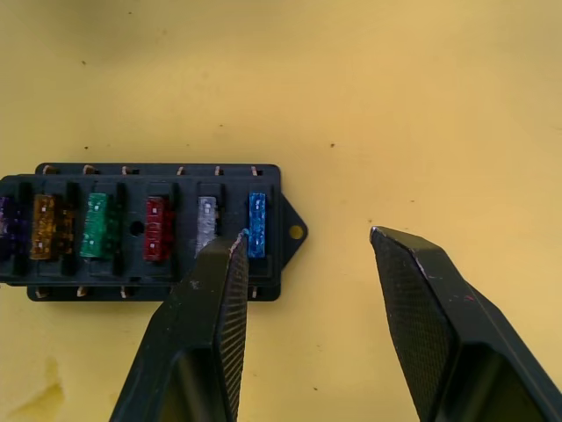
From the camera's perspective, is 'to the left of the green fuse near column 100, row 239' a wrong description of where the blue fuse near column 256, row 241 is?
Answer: yes
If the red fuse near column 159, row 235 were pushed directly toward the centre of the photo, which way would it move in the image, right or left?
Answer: right
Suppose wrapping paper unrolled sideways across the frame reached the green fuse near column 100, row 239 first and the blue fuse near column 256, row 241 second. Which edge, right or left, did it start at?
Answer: left
